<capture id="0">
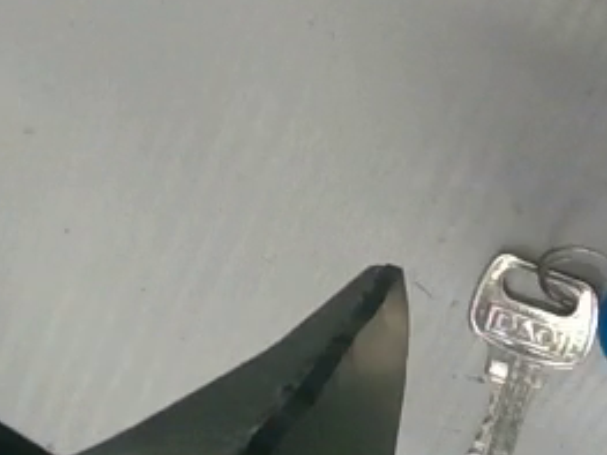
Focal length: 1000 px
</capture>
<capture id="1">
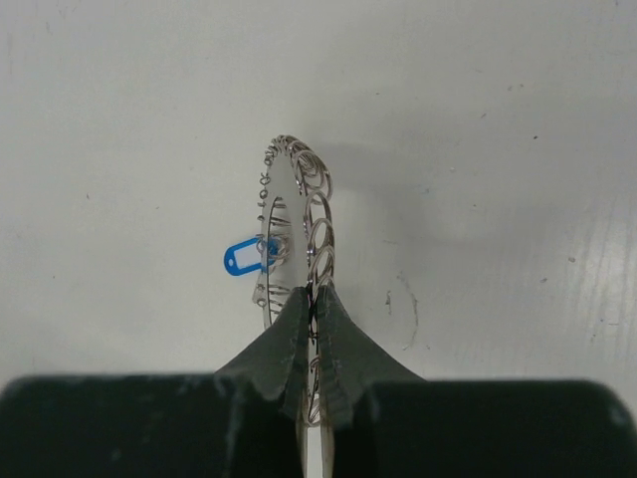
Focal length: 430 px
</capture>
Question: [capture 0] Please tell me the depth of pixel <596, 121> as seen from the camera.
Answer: 0.177m.

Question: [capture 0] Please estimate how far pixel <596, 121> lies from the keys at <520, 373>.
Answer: 0.053m.

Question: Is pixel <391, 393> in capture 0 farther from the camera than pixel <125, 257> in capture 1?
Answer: No.

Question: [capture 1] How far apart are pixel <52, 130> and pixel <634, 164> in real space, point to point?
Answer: 0.480m.

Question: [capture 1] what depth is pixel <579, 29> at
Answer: 0.211m.

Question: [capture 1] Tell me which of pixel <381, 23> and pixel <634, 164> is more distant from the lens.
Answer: Pixel <381, 23>.

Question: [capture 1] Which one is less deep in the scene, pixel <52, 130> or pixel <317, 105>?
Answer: Pixel <317, 105>.

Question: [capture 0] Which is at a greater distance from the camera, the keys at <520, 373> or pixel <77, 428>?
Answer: Pixel <77, 428>.

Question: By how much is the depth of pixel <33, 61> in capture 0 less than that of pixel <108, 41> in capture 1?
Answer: 0.167m.

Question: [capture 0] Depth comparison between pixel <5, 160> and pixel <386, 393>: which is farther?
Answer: Pixel <5, 160>.

